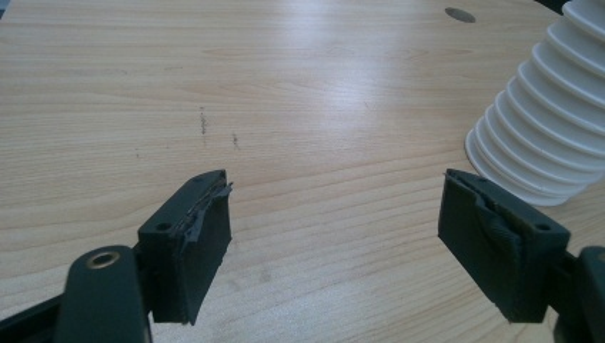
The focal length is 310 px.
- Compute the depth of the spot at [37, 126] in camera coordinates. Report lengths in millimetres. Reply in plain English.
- Somewhere near 200 mm.
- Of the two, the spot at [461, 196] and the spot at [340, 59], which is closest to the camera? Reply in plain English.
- The spot at [461, 196] is closest.
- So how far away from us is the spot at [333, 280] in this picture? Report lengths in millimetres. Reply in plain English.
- 168 mm.
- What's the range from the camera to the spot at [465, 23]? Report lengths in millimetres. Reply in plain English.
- The depth is 451 mm.
